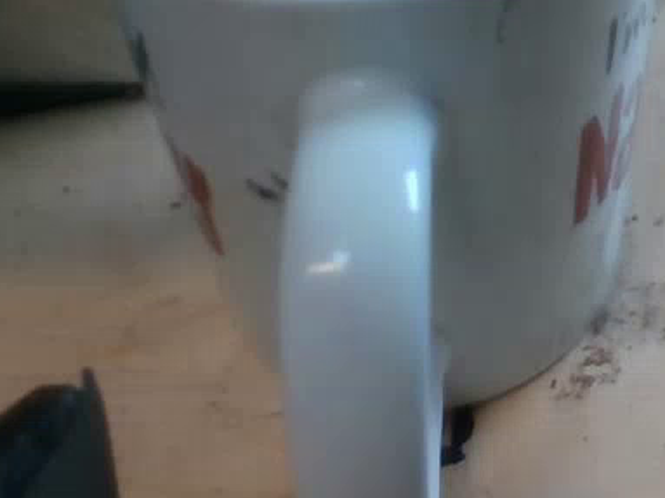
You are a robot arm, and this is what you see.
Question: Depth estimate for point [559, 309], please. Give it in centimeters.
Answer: Roughly 17.9 cm.

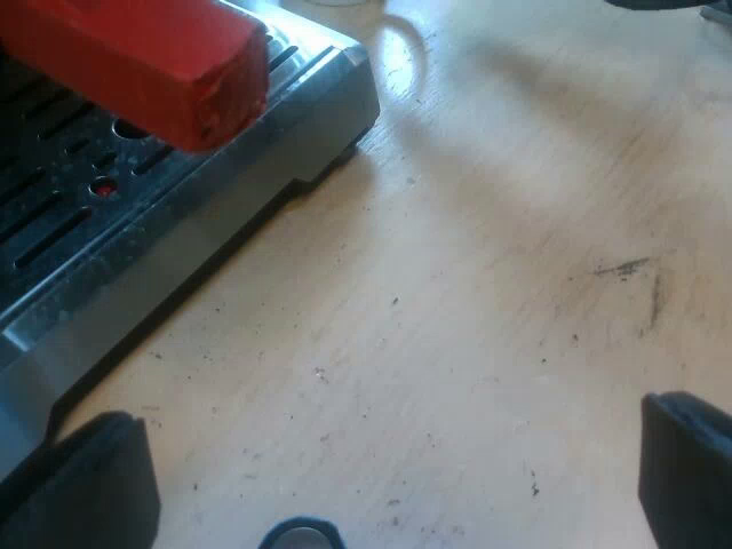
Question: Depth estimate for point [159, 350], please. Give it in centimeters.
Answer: Roughly 29.8 cm.

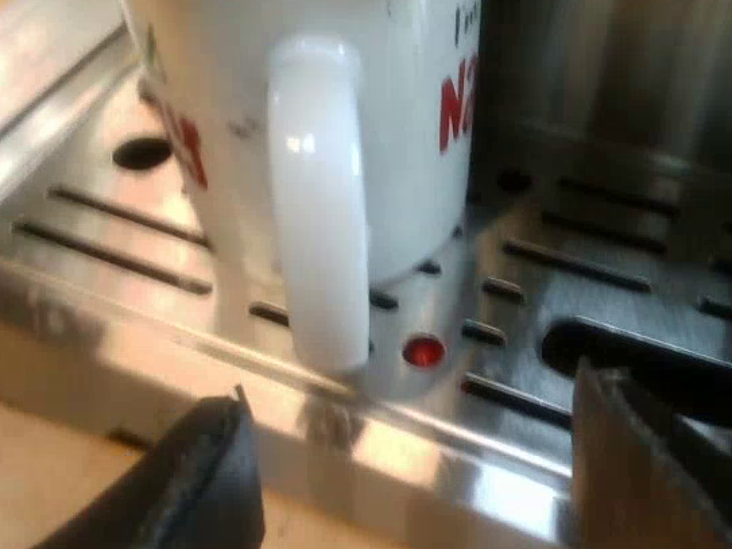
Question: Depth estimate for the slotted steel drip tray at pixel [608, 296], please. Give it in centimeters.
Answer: Roughly 22.1 cm.

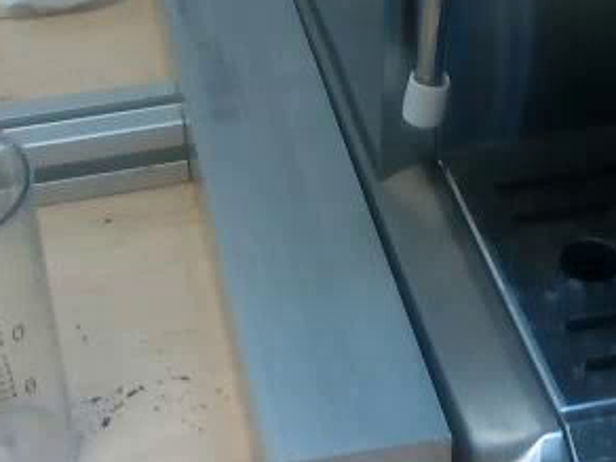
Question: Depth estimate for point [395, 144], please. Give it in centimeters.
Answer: Roughly 41.5 cm.

